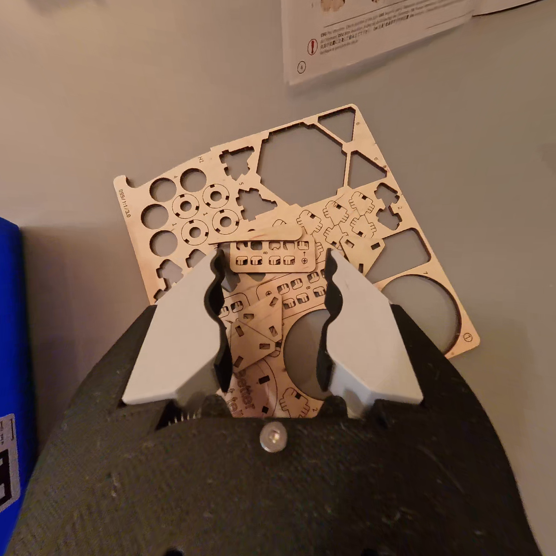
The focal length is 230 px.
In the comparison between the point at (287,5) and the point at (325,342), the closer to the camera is the point at (325,342).
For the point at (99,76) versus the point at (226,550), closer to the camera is the point at (226,550).
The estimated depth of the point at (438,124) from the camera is 17.5 cm.
